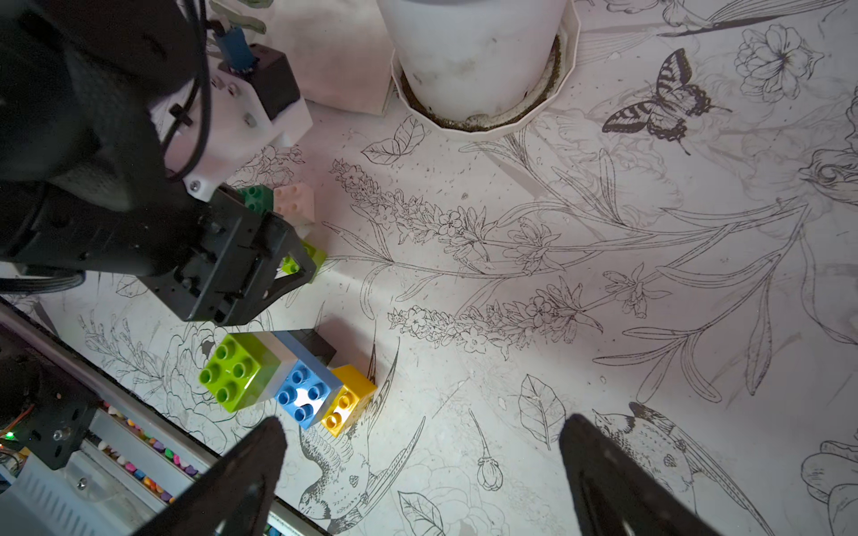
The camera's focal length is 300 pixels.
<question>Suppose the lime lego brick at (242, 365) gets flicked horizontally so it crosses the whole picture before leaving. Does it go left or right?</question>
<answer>right</answer>
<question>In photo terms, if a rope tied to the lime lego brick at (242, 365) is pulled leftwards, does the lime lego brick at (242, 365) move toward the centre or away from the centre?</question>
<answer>away from the centre</answer>
